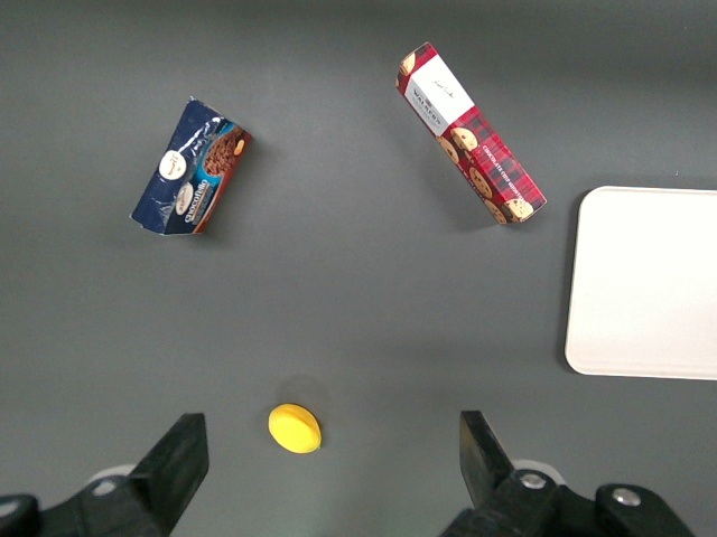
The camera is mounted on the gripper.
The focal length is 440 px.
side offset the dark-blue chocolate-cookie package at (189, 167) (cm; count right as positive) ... -17.5
